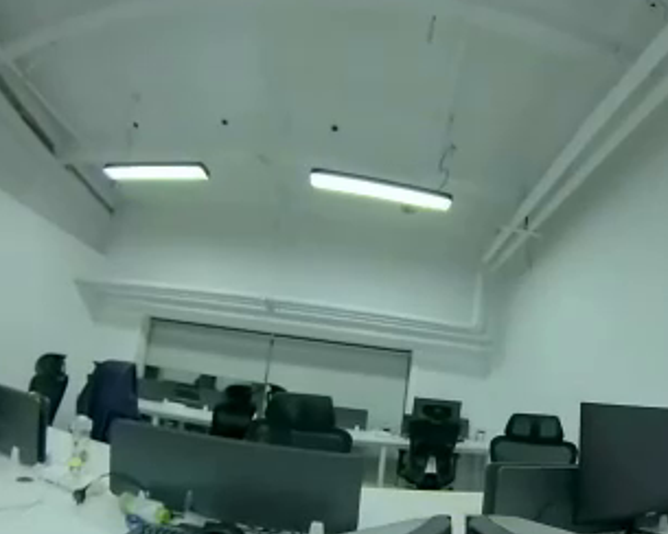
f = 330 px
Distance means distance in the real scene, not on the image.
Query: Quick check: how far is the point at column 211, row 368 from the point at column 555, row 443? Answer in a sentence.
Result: The 3D distance between the point at column 211, row 368 and the point at column 555, row 443 comes to 13.0 feet.
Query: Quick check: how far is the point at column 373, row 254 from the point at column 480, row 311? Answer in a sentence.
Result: The 3D distance between the point at column 373, row 254 and the point at column 480, row 311 comes to 4.9 feet.
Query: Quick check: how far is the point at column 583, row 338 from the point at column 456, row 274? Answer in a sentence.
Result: The 3D distance between the point at column 583, row 338 and the point at column 456, row 274 comes to 7.1 feet.
